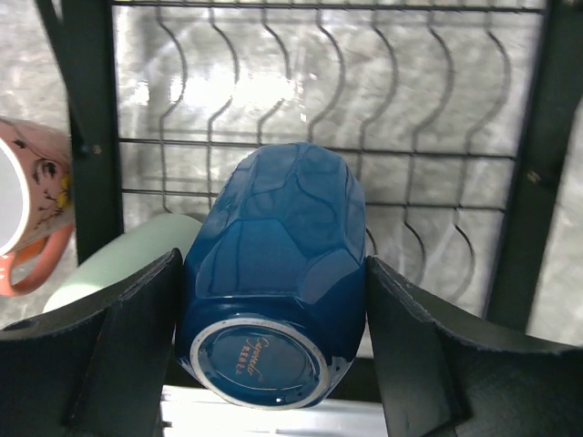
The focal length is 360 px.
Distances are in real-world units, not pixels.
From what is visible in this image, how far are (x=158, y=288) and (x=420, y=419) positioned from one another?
8.3 centimetres

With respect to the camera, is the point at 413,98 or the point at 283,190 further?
the point at 413,98

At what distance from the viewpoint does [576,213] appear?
264 mm

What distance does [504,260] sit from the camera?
25.3 cm

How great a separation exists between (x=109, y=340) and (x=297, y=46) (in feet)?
0.768

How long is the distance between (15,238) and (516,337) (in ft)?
0.765

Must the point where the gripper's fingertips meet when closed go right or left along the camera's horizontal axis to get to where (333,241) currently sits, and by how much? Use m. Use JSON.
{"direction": "right", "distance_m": 0.021}

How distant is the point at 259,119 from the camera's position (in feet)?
0.880

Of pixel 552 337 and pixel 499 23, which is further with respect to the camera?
pixel 552 337

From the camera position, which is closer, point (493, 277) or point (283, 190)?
point (283, 190)

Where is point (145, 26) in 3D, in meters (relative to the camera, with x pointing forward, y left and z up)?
(0.260, 0.107, 0.143)

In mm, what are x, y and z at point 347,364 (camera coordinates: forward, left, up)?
(114, -18, -46)

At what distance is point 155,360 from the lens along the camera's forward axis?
4.42 inches

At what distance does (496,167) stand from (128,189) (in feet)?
0.934

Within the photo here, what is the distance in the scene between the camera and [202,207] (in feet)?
0.941

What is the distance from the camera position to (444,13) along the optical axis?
0.242m

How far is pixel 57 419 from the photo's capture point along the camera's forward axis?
6.9 cm

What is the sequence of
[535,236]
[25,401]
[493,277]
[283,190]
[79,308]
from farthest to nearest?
[493,277]
[535,236]
[283,190]
[79,308]
[25,401]

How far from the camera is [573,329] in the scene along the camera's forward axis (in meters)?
0.284

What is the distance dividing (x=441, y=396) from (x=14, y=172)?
222 mm

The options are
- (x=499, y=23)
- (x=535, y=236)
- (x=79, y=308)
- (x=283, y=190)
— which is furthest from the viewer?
(x=499, y=23)

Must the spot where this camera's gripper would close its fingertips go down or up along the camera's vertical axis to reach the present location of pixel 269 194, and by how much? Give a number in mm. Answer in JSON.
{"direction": "up", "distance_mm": 28}

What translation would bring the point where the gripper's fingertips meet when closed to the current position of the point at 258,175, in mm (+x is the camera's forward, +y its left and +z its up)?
(5, 8, 37)

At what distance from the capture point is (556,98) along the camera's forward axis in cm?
21.3

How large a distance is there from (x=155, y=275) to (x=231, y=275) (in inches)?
1.02

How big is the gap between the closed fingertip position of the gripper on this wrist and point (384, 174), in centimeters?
15.2

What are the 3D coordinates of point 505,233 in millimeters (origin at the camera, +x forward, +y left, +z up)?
(255, -155, -9)
